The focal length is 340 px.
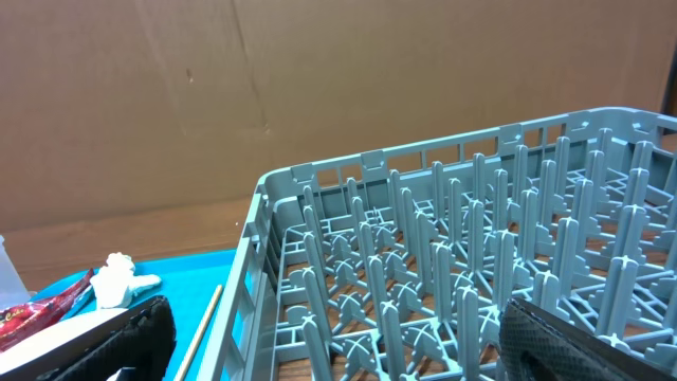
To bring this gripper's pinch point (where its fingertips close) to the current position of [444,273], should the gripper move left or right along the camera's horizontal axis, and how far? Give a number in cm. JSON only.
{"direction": "right", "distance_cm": 8.7}

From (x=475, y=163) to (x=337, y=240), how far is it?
20.2cm

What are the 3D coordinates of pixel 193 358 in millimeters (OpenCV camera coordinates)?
(-132, 157, 317)

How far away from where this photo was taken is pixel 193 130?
604 millimetres

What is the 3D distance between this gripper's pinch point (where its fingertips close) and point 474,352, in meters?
0.177

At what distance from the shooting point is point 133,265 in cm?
44.0

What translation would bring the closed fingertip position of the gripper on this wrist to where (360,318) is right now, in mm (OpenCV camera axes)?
(22, 81, 213)

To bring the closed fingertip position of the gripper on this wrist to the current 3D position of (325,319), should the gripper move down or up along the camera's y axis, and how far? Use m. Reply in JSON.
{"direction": "down", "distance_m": 0.072}

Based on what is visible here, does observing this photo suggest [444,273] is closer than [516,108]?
Yes

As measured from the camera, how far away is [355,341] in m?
0.290

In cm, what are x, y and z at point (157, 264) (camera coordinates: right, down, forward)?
(-24.0, 10.1, 45.9)

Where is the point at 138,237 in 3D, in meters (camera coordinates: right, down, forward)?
(-0.335, 0.082, 0.579)

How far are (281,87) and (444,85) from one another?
0.265m

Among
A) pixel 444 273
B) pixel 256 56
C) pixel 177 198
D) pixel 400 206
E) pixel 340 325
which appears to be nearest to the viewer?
pixel 444 273

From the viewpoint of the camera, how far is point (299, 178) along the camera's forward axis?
1.501 feet

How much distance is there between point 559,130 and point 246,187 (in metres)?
0.512

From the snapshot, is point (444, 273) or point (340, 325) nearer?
point (444, 273)

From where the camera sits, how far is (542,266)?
0.330 m

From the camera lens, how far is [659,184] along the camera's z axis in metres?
0.387

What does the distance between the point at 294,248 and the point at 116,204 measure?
17.70 inches

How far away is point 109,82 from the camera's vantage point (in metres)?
0.572

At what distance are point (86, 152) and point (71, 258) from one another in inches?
7.87

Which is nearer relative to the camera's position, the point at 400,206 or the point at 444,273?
the point at 444,273

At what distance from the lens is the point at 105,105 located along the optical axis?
1.937ft

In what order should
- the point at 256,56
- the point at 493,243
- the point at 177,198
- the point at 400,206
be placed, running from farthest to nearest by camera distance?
the point at 177,198 > the point at 256,56 > the point at 400,206 > the point at 493,243

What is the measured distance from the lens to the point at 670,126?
1.239 ft

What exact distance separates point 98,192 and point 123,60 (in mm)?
267
